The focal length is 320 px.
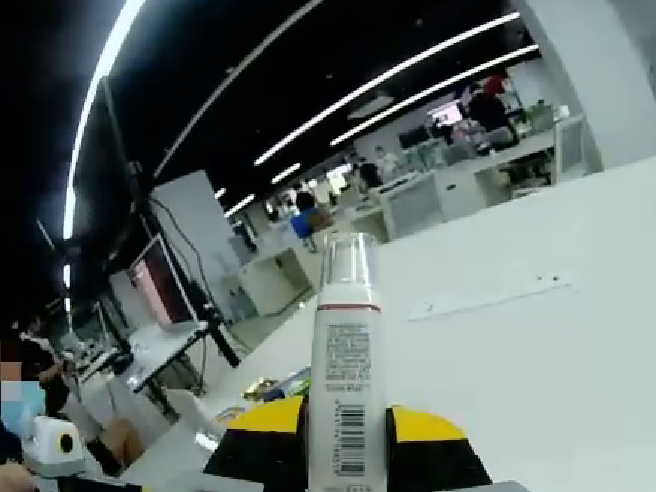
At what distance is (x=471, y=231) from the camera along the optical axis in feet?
2.738

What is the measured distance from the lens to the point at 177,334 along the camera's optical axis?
78.3 centimetres

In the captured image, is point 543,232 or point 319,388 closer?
point 319,388

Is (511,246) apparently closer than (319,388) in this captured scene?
No

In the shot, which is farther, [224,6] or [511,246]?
[224,6]

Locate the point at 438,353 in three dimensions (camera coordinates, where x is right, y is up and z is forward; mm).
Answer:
(151, -148, 397)

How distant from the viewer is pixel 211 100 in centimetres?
326.3

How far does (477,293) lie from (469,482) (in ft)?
1.607

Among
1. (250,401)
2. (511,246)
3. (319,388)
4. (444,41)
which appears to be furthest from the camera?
(444,41)

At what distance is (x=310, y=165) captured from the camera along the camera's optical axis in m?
5.270

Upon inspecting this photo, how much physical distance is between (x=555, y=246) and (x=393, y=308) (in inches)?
13.67

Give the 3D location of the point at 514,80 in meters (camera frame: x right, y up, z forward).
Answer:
(3.175, 2.969, 4.248)

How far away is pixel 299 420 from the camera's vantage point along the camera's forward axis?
8.9cm

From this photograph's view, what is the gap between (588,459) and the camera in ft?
0.441

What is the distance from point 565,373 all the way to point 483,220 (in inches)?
27.49

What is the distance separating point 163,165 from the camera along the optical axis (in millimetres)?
4195

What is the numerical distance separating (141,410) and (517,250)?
1.924m

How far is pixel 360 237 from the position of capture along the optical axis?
0.147m

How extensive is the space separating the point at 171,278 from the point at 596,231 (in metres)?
0.950

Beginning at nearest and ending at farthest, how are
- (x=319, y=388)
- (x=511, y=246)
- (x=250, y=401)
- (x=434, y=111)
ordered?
(x=319, y=388)
(x=250, y=401)
(x=511, y=246)
(x=434, y=111)

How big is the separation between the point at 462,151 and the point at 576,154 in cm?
248.2

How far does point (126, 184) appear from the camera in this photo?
1.825 feet

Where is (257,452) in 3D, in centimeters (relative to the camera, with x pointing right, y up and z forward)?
(-2.0, -5.6, 7.1)
